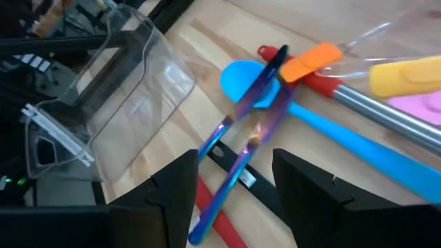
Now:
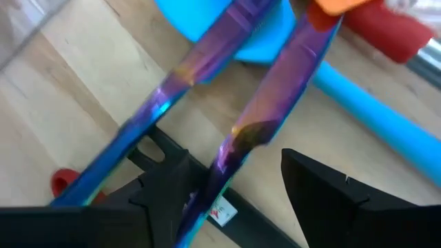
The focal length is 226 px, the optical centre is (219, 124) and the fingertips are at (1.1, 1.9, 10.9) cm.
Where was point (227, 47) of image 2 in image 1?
[250, 102]
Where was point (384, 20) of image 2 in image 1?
[319, 80]
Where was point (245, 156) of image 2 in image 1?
[254, 151]
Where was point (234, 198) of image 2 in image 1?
[253, 171]
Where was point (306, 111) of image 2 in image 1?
[291, 128]
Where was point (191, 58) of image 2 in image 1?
[235, 109]
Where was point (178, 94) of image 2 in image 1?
[229, 125]
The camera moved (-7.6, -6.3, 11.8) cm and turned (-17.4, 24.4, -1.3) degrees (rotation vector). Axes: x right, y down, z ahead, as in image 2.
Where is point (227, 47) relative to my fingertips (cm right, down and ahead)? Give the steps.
In image 1: (250, 102)
Lens distortion: small
With the camera's turn undone = (250, 102) rotated by (17.4, -24.4, 1.3) degrees = (151, 25)
Disparity in x = 151 - 227 = -76 px
Pixels from centre = 151 - 219 = -68 px
Depth = (focal length * move right - pixels from centre * move ahead) / disparity = (226 * (-7.6) - (-68) * 11.8) / (-76) = (-1717.6 - (-802.4)) / (-76) = -915.2 / (-76) = 12.0 cm
Right of the camera = (x - centre x) * depth / focal length = (227 - 219) * 12.0 / 226 = 0.4 cm
Down from the camera = (y - centre y) * depth / focal length = (47 - 124) * 12.0 / 226 = -4.1 cm
Offset = (right, down, depth) - fingertips = (0.4, -4.1, 12.0) - (1.1, 1.9, 10.9) = (-0.7, -6.0, 1.1) cm
Would the fingertips close on that exact spot? no
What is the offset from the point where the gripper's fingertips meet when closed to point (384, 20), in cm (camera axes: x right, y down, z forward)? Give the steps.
In image 1: (319, 80)
Lens distortion: small
With the camera's turn undone = (319, 80) rotated by (17.4, -24.4, 1.3) degrees = (223, 10)
Disparity in x = 223 - 384 = -161 px
Pixels from centre = 223 - 219 = 4 px
Depth = (focal length * move right - pixels from centre * move ahead) / disparity = (226 * (-7.6) - 4 * 11.8) / (-161) = (-1717.6 - 47.2) / (-161) = -1764.8 / (-161) = 11.0 cm
Right of the camera ≈ 8.2 cm
Down from the camera ≈ -5.2 cm
Offset = (right, down, depth) - fingertips = (8.2, -5.2, 11.0) - (1.1, 1.9, 10.9) = (7.1, -7.1, 0.1) cm
Would the fingertips close on that exact spot? no
